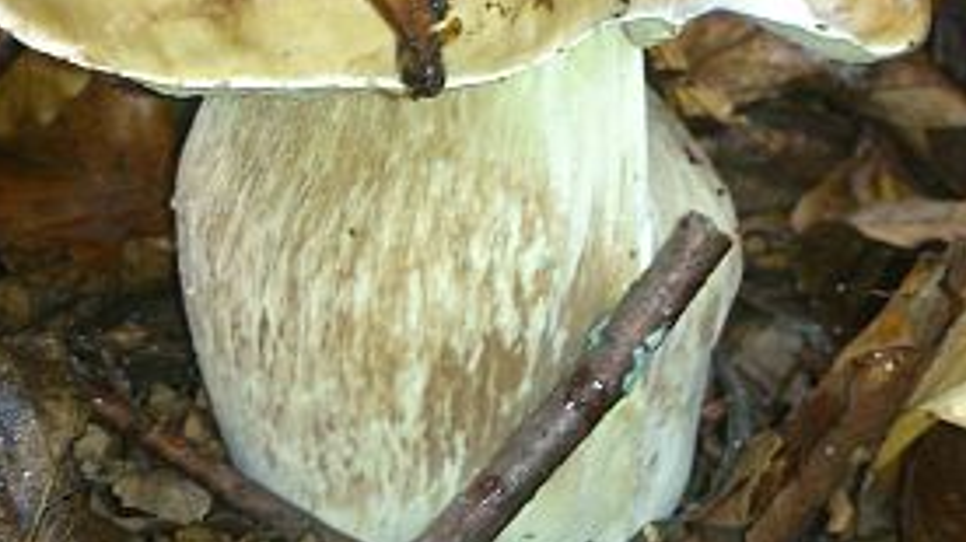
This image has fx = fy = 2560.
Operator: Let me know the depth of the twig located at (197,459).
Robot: Approx. 343 mm.
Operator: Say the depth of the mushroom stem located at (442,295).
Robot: Approx. 320 mm.
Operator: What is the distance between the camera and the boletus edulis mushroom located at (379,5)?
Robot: Approx. 268 mm.
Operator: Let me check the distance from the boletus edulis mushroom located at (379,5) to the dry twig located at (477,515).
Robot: Approx. 82 mm.
